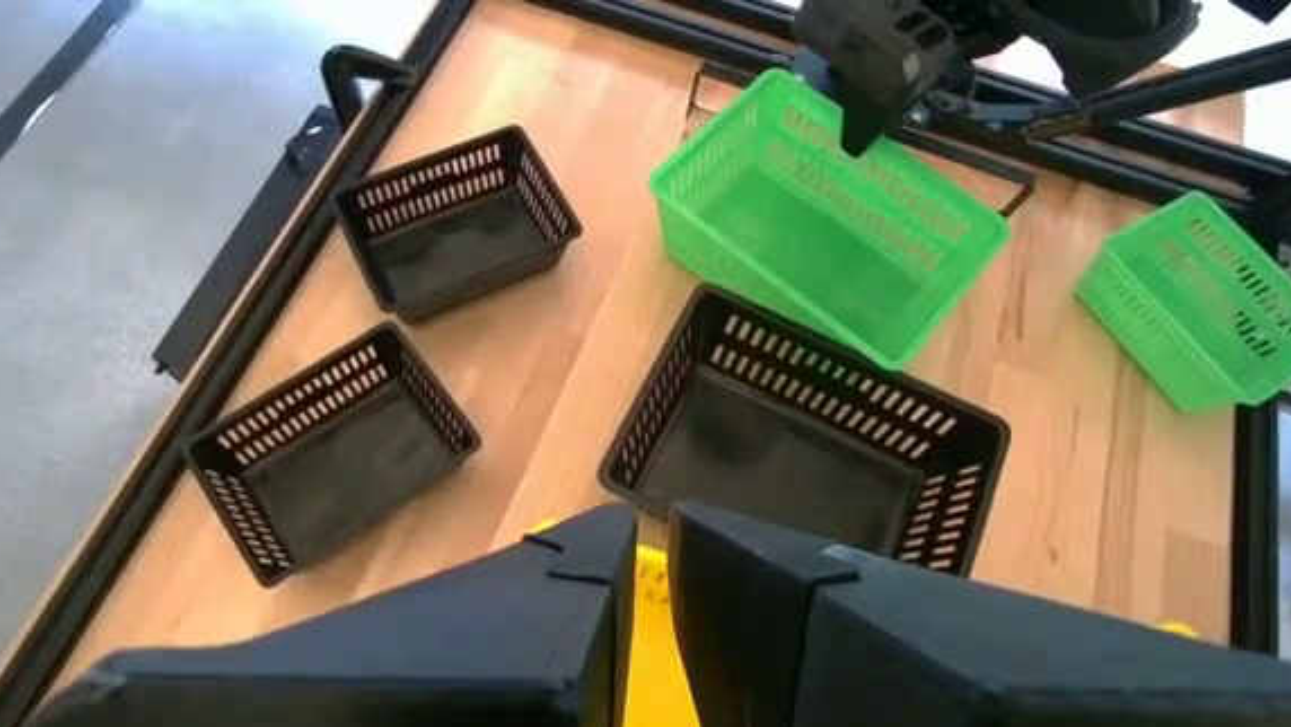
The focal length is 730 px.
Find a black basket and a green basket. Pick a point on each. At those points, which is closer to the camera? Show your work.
Black basket: pixel (775, 430), depth ~ 38.1 cm
Green basket: pixel (1188, 290), depth ~ 59.7 cm
Depths: 38.1 < 59.7
Closer: black basket
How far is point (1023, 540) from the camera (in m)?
0.52
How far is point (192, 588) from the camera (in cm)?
47.6
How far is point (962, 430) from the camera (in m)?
0.34
